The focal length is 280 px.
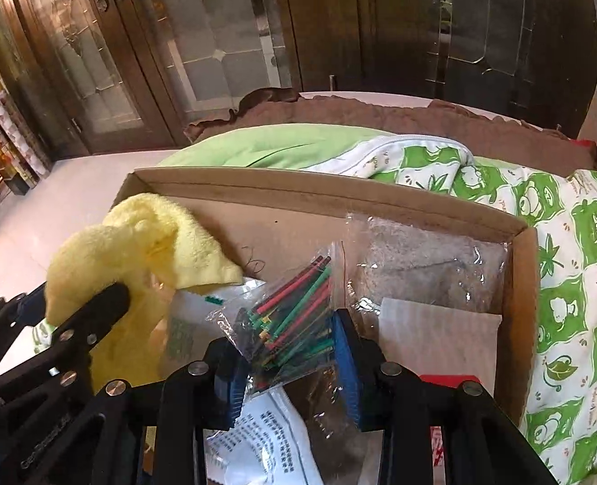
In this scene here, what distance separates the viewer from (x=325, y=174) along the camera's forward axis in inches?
6.30

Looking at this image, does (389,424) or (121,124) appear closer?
(389,424)

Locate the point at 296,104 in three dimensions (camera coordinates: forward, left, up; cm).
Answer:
(36.8, 0.2, 19.9)

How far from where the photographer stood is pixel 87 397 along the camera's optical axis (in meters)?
0.07

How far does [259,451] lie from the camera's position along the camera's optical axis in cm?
11.5

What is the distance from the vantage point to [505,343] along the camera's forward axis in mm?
123

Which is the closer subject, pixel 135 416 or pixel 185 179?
pixel 135 416

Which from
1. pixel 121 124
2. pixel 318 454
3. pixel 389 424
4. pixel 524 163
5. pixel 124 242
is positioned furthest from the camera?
pixel 121 124

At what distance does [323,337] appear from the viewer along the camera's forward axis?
0.13 m

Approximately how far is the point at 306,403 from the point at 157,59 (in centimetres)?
119.0

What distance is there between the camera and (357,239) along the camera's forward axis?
152 millimetres

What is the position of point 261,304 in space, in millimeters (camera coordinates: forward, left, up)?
(148, 20, -33)

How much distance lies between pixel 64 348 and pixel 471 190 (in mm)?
237

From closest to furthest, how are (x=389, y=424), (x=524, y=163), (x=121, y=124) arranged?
1. (x=389, y=424)
2. (x=524, y=163)
3. (x=121, y=124)

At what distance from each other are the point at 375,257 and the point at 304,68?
0.81 metres

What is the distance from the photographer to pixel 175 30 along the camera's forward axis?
2.313ft

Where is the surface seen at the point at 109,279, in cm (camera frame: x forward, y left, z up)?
(12.9, 10.6, -2.0)

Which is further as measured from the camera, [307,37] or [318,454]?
[307,37]

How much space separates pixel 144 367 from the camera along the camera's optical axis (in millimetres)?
138

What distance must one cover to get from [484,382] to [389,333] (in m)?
0.06

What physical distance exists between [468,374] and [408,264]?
2.58 inches

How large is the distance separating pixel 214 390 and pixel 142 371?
10.1cm

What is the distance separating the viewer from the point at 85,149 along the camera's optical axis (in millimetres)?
1379
